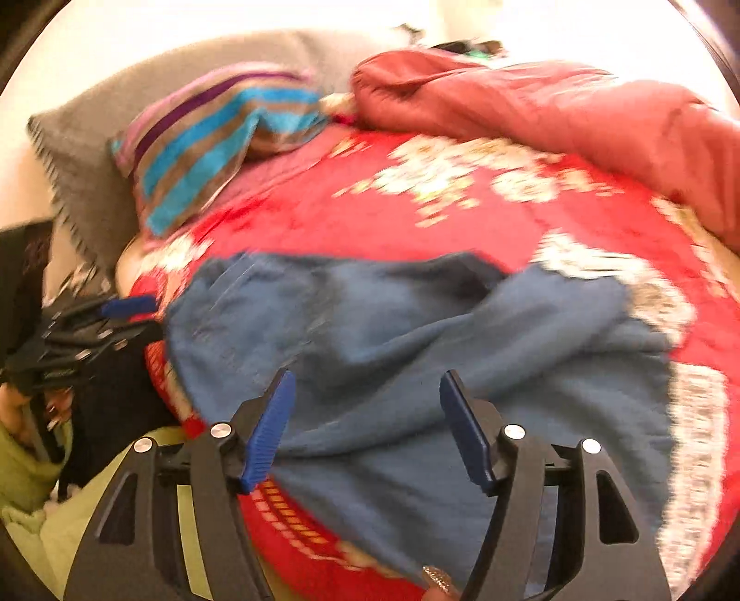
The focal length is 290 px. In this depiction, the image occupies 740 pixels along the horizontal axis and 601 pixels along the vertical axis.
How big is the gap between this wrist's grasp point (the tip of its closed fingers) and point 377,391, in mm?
42

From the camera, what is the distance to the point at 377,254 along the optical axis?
300 millimetres

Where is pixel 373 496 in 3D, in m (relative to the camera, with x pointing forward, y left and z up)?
(0.129, -0.003, -0.104)

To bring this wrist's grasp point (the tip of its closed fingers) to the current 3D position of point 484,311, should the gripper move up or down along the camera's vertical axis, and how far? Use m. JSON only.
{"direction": "up", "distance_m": 0.032}

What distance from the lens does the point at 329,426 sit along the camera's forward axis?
16.2cm

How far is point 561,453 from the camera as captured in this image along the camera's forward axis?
6.5 cm

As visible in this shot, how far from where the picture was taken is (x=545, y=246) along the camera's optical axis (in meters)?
0.25

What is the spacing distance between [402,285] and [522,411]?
13.9 cm

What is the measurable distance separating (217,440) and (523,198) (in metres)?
0.43

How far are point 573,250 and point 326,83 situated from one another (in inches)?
47.99

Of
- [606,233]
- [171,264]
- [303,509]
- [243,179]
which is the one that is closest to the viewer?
[303,509]

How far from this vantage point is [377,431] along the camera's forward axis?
0.15 m

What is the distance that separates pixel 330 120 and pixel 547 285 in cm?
80.9

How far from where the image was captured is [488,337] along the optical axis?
0.549 feet

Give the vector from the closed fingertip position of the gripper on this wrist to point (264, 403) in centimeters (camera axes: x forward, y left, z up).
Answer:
(-4.0, 3.6, 0.3)

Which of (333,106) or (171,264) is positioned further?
(333,106)

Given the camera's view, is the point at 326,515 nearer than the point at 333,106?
Yes

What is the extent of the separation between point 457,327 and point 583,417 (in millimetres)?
107

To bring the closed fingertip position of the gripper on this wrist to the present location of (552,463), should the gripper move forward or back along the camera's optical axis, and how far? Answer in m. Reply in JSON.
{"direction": "back", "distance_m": 0.070}

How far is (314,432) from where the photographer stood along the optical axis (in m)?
0.16

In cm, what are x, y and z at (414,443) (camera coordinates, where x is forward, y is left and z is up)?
(14.3, -2.6, -7.6)

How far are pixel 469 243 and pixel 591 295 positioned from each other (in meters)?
0.15

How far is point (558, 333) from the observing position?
157 mm

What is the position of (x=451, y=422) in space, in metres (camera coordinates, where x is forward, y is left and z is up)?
(0.096, -0.031, -0.043)

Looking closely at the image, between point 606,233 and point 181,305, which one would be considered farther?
point 606,233

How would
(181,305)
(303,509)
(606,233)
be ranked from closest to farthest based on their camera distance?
(303,509) < (181,305) < (606,233)

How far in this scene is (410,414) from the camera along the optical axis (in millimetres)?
152
